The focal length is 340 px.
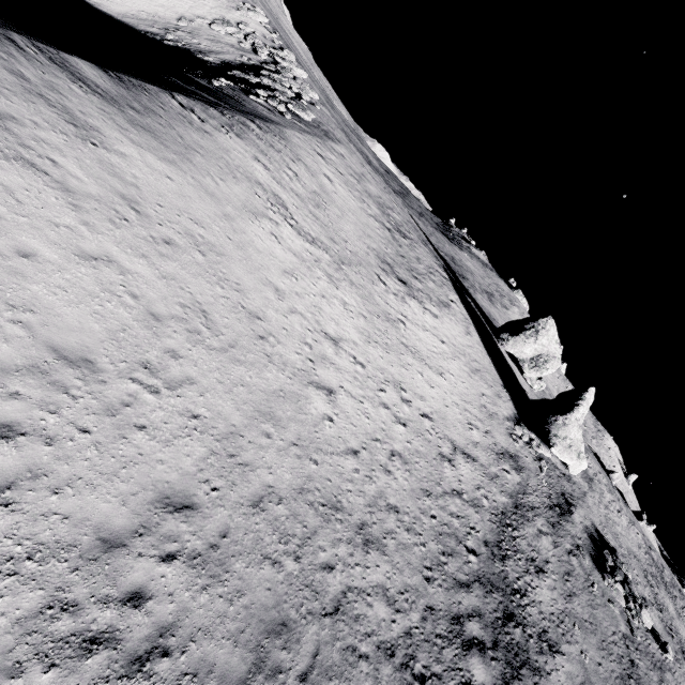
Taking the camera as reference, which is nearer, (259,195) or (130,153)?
(130,153)

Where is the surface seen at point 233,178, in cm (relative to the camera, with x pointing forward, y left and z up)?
(1645, 522, 789)

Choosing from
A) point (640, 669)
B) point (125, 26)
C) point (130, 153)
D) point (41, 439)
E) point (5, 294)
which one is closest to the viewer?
point (41, 439)

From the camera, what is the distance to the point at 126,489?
7.61m

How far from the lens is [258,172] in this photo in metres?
18.5

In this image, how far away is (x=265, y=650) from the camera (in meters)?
8.24

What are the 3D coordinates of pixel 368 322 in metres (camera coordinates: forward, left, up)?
(20.89, -1.60, 1.21)

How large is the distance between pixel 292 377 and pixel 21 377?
834 cm

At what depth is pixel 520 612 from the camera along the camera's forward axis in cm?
1667

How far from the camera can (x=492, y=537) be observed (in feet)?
61.1

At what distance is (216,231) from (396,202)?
3570 centimetres

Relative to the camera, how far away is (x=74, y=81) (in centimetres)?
1165

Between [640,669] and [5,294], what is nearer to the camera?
[5,294]

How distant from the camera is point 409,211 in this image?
206 ft

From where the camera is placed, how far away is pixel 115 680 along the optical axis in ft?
19.8

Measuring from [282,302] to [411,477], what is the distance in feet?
34.3

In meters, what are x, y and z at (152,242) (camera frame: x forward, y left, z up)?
(11.15, 6.18, 3.26)

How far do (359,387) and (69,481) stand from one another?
12.0m

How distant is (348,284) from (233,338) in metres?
10.3

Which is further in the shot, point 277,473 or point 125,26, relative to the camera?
point 125,26

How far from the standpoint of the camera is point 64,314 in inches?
320

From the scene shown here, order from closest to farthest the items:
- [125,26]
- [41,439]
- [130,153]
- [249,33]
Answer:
[41,439]
[130,153]
[125,26]
[249,33]

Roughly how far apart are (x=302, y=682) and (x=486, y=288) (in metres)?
78.0
